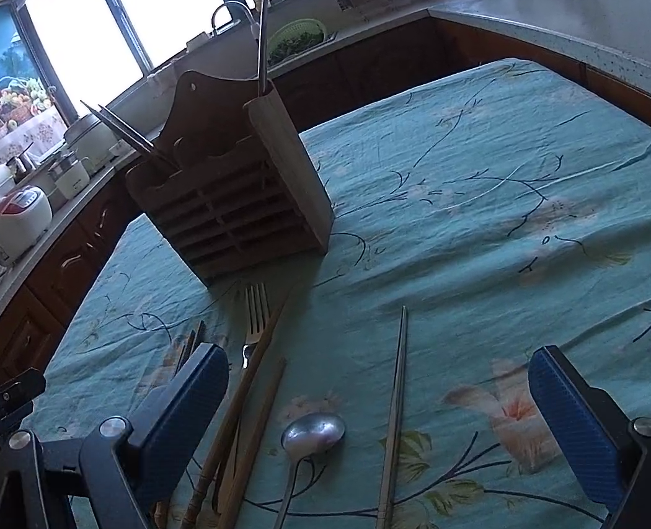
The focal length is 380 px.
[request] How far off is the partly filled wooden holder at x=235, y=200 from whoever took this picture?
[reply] 301 millimeters
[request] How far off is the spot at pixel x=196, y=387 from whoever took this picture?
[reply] 95 millimeters
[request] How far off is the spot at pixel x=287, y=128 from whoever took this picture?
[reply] 303 millimeters
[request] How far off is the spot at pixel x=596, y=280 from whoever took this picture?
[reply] 175 millimeters
